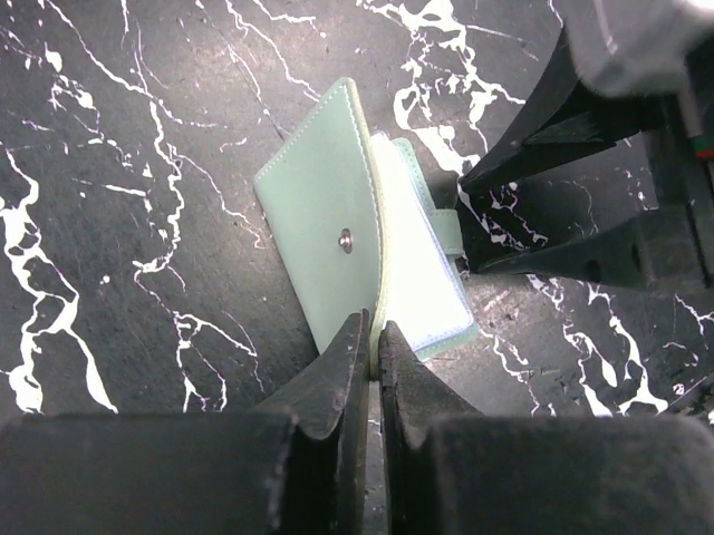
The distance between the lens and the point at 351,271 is 17.6 centimeters.
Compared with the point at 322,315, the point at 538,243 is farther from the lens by 3.9 centimeters.
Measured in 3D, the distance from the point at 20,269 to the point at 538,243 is 24.3 centimeters.
